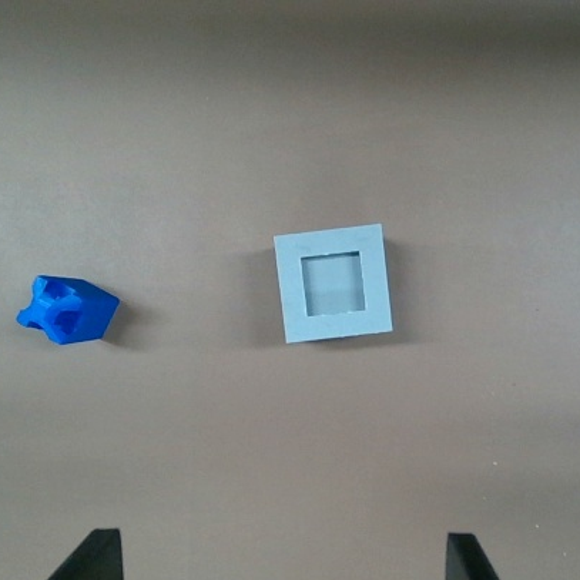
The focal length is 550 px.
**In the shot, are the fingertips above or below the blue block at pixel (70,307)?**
below

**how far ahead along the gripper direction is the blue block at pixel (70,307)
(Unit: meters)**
0.307 m

